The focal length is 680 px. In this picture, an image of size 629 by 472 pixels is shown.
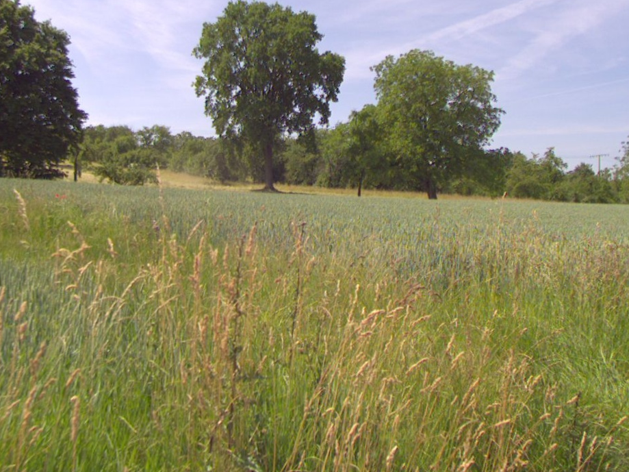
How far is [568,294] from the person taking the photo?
5363mm

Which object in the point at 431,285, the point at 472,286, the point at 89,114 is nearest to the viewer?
the point at 472,286

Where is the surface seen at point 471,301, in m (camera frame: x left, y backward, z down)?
(-1.37, -6.24, 0.54)

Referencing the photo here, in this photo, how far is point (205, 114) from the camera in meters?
72.4

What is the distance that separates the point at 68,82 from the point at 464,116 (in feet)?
130

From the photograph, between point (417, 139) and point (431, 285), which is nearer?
point (431, 285)

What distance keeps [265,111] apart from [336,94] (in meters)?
7.59

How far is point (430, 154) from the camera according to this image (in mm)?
69474

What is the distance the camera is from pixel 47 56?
39.0m

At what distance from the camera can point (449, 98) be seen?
68356 millimetres

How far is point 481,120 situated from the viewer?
72.6 metres

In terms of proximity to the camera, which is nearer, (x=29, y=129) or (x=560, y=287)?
(x=560, y=287)

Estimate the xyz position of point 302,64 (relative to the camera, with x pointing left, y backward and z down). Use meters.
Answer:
(1.13, -66.09, -16.13)

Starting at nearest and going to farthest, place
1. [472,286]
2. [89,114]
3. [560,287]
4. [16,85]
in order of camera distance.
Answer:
1. [560,287]
2. [472,286]
3. [16,85]
4. [89,114]

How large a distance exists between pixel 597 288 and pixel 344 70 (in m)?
67.9

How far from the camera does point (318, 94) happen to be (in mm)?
77944

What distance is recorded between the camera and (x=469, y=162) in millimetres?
69930

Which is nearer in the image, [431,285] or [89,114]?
[431,285]

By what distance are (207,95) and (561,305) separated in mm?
69623

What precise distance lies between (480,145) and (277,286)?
70.2 meters

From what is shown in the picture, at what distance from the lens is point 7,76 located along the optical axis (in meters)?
37.1

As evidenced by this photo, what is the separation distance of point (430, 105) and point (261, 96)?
1656 centimetres

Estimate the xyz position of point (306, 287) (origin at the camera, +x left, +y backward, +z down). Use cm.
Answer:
(8, -605, 43)
